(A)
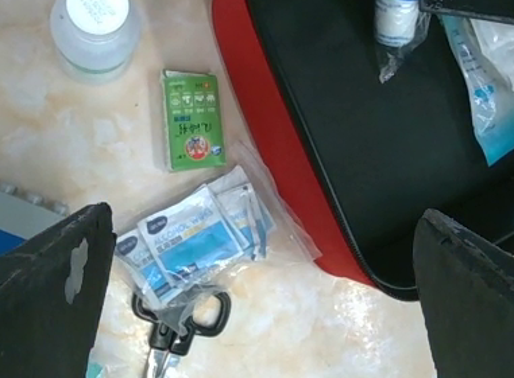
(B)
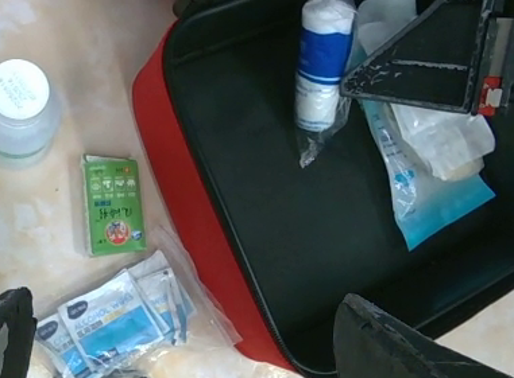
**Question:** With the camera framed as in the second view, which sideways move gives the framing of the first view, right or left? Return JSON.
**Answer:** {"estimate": "left"}

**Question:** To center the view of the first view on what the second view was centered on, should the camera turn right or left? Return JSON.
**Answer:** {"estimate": "right"}

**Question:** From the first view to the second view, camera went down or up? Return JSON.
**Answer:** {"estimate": "up"}

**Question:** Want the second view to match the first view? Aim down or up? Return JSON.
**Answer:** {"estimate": "down"}

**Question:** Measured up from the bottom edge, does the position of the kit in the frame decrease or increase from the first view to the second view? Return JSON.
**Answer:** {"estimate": "decrease"}

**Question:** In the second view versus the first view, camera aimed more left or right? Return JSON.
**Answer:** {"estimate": "right"}

